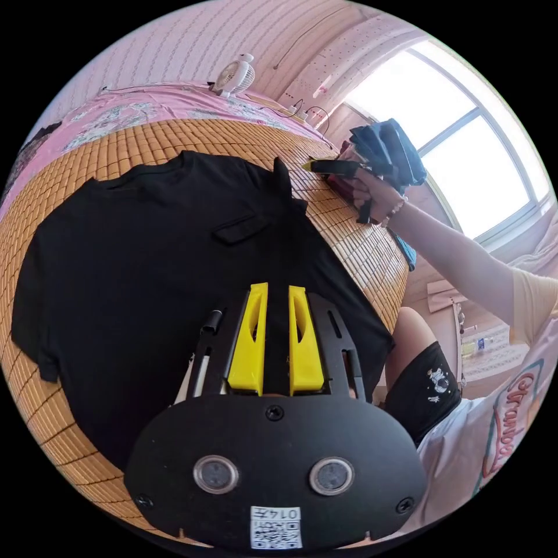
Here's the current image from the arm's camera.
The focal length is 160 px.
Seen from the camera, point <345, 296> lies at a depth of 29.2 centimetres.
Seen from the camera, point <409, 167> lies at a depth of 36.1 centimetres.
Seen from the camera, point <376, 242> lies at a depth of 48.4 centimetres.
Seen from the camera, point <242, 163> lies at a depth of 28.7 centimetres.
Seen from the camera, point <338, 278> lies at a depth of 29.7 centimetres.
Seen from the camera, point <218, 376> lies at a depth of 6.0 centimetres.
